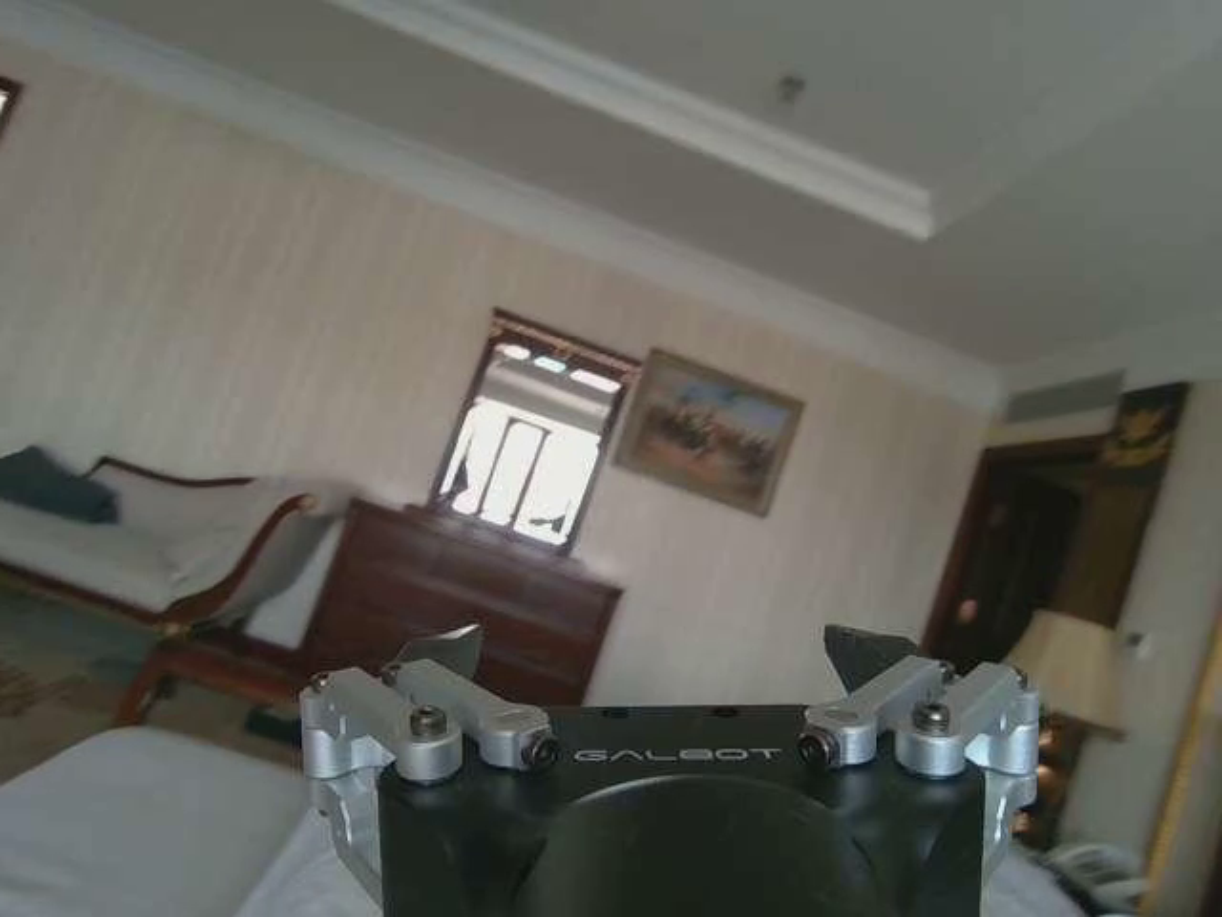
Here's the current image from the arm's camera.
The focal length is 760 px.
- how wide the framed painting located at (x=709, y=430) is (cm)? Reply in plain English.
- The width across the framed painting located at (x=709, y=430) works out to 80.4 centimetres.
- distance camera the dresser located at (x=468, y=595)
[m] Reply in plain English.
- The distance between the lens and the dresser located at (x=468, y=595) is 2.946 metres.
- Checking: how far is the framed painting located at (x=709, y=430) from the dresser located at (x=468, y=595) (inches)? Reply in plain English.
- Measured in 3D, the distance from the framed painting located at (x=709, y=430) to the dresser located at (x=468, y=595) is 53.1 inches.
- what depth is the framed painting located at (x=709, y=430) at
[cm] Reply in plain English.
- The framed painting located at (x=709, y=430) appears at a camera distance of 353.0 centimetres.
